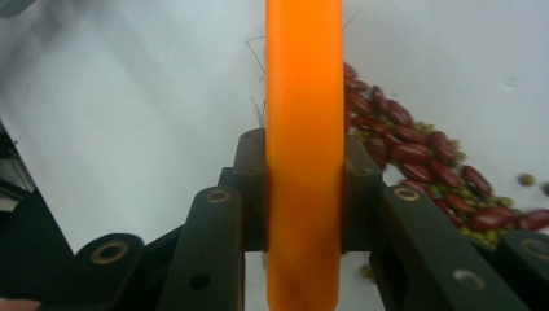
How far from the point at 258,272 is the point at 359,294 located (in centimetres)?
5.0

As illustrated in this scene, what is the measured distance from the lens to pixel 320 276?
0.071 meters

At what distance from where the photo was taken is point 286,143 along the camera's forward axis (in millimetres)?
65

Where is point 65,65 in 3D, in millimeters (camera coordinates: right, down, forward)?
(-147, -63, 197)

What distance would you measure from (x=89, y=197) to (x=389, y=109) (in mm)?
188

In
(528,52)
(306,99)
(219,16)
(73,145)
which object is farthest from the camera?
(73,145)

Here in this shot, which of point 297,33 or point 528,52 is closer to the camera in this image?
point 297,33

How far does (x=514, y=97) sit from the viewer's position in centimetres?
11.9

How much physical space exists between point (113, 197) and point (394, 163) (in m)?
0.166

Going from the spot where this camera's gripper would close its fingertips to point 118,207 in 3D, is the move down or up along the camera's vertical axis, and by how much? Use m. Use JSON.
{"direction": "down", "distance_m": 0.026}

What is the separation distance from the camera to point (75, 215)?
18.5 cm

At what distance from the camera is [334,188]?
0.066 meters

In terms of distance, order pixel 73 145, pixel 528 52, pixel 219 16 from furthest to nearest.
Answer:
pixel 73 145, pixel 219 16, pixel 528 52

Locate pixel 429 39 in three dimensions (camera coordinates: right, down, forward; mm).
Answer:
(72, -54, 131)

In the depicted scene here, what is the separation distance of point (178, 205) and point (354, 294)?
105mm

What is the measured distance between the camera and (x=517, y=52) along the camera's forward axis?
0.393 ft

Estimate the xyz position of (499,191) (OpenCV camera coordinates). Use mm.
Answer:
(95, 15, 118)

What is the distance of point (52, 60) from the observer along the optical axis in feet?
0.659

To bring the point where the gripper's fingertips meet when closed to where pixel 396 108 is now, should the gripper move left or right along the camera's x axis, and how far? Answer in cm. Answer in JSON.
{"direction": "right", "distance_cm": 4.9}

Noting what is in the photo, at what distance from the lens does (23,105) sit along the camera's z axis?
20.7 centimetres

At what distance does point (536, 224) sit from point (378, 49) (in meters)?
0.099

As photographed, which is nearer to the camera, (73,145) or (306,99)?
(306,99)

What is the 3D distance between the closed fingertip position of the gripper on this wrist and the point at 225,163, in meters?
0.057

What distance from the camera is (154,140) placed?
17.1 centimetres

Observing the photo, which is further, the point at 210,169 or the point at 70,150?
the point at 70,150

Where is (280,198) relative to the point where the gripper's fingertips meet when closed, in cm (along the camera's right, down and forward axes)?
(-0.7, 0.4, -4.7)

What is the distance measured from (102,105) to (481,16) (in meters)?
0.216
